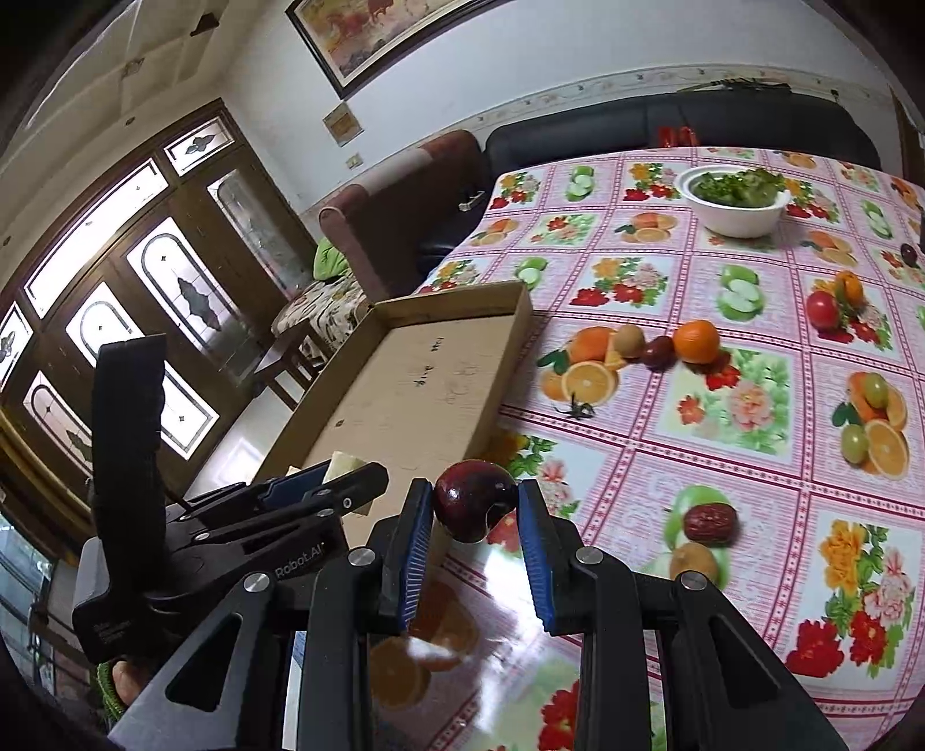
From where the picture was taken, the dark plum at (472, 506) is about 0.116 m away.
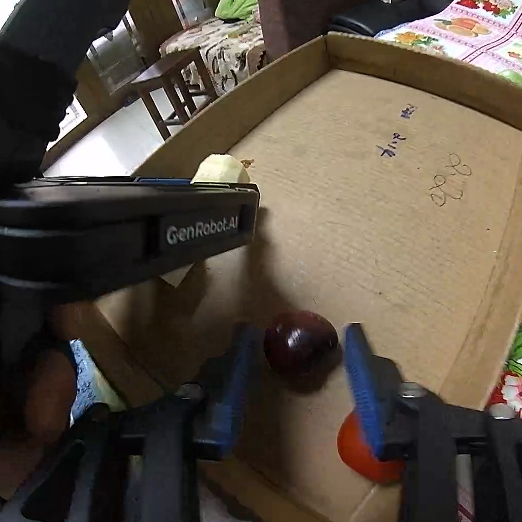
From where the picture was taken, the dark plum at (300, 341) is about 0.117 m away.
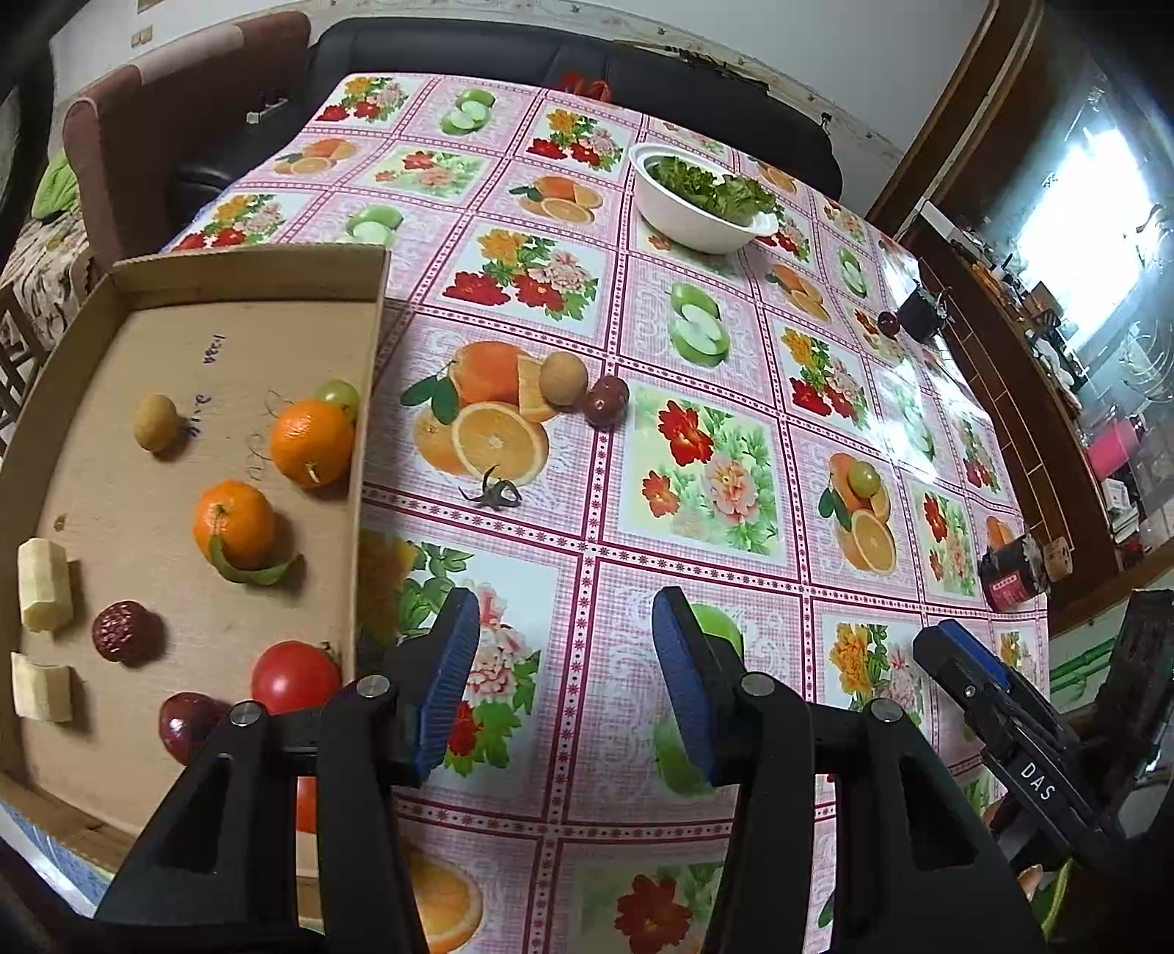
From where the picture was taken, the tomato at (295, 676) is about 0.112 m away.
